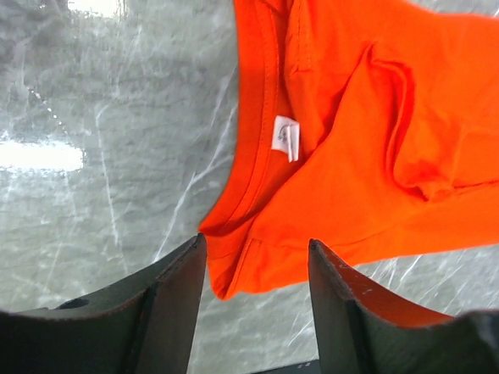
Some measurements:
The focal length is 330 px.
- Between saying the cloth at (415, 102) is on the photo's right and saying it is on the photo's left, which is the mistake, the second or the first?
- The second.
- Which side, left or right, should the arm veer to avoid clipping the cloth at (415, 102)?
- Left.
